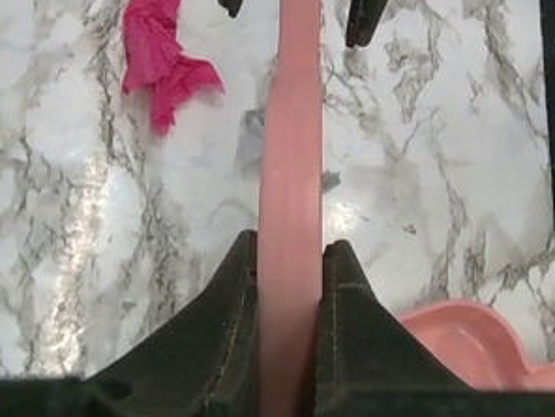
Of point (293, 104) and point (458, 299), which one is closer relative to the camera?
point (293, 104)

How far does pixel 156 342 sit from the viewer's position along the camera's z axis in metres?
0.094

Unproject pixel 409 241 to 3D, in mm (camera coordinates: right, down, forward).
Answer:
(86, 21, 473)

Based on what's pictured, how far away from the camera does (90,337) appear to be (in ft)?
1.335

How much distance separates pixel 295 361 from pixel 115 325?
1.115ft

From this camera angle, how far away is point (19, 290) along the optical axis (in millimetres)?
407

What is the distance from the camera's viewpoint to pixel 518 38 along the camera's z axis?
0.563m

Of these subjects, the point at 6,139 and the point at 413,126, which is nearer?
the point at 6,139

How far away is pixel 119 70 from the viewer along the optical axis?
1.543ft

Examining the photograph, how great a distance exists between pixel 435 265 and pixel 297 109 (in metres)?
0.361

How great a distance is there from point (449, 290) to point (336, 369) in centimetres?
39.8

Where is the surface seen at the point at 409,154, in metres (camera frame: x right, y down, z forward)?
(0.091, -0.037, 0.498)

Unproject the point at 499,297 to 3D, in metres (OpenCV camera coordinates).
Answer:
(0.145, 0.058, 0.473)

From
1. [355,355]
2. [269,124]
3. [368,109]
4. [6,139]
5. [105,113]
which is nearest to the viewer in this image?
[355,355]

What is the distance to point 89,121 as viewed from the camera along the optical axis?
1.485 ft

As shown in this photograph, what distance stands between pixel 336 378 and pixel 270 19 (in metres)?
0.459

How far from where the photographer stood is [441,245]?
478 mm

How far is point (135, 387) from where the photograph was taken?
0.078 meters

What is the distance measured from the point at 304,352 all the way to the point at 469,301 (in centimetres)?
36.4

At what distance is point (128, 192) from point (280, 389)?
350 mm

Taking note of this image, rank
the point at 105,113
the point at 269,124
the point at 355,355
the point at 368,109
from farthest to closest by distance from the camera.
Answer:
the point at 368,109 → the point at 105,113 → the point at 269,124 → the point at 355,355

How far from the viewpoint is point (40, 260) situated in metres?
0.416
